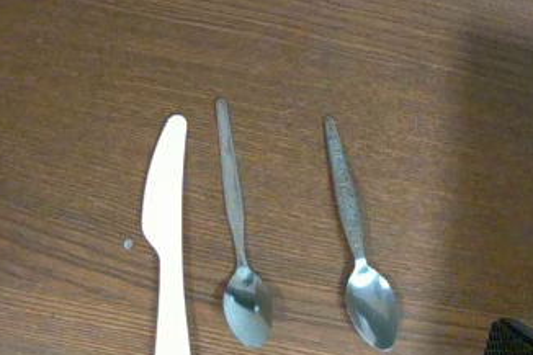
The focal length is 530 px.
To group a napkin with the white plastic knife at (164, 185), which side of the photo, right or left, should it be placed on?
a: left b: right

a

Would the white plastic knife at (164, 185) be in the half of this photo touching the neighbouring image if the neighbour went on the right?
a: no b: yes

a

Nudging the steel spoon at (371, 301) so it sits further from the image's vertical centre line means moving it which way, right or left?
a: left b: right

b

